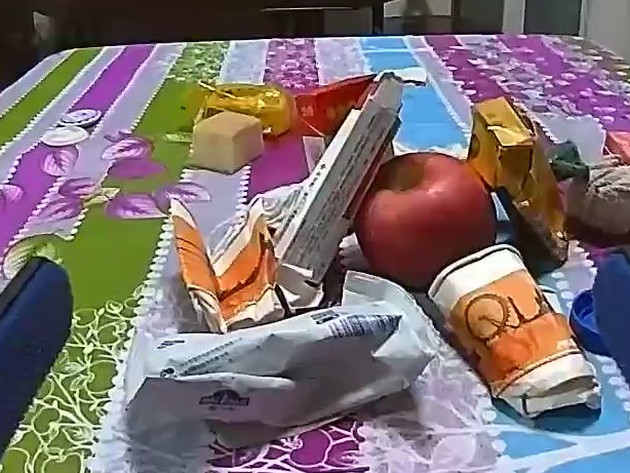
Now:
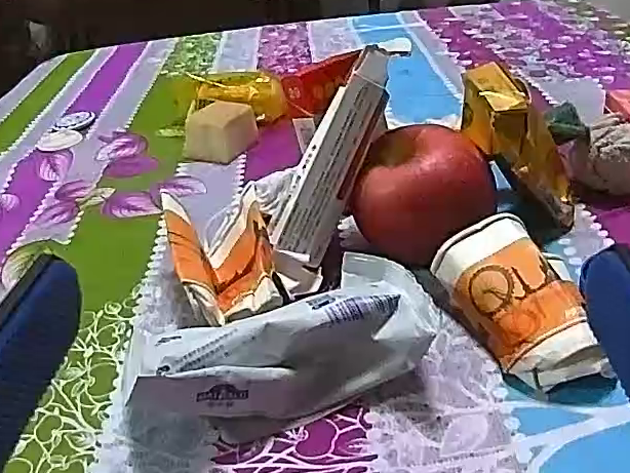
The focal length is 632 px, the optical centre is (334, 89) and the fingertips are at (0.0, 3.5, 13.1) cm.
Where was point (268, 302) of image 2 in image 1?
[270, 313]
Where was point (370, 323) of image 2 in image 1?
[371, 341]
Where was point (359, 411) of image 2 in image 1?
[352, 424]
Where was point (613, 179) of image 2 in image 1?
[607, 218]
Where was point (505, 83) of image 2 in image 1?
[513, 119]
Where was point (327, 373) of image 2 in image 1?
[325, 387]
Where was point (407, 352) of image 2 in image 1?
[404, 371]
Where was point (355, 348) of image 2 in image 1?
[354, 364]
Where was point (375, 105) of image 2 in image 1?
[386, 130]
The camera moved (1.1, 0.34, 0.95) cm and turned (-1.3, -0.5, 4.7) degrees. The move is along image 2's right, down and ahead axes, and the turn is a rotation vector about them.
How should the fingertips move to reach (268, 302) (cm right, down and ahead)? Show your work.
In image 1: (270, 313)
Lens distortion: small
Corrected for the turn = (270, 313) rotated by (1.3, 0.5, -4.7) degrees = (294, 301)
Disparity in x = 294 - 268 = 26 px
Pixels from centre = 294 - 334 = -40 px
Depth = (focal length * move right - pixels from centre * move ahead) / disparity = (632 * 1.1 - (-40) * 0.95) / 26 = (695.2 - (-38)) / 26 = 733.2 / 26 = 28.2 cm
Right of the camera ~ -3.1 cm
Down from the camera ~ 9.9 cm
Offset = (right, down, depth) - fingertips = (-3.1, 9.9, 28.2) - (0.0, 3.5, 13.1) = (-3.1, 6.4, 15.1) cm
Would the fingertips close on that exact spot? no
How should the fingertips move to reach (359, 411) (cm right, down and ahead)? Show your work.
In image 1: (352, 424)
Lens distortion: too large to triangulate
Estimated depth ~ 23.2 cm
Right of the camera ~ 1.0 cm
Down from the camera ~ 13.0 cm
Offset = (right, down, depth) - fingertips = (1.0, 13.0, 23.2) - (0.0, 3.5, 13.1) = (1.0, 9.5, 10.1) cm
Would the fingertips close on that exact spot? no
